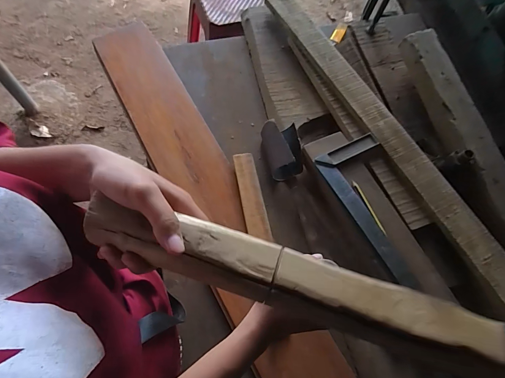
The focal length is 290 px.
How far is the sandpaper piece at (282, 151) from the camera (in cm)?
54.8
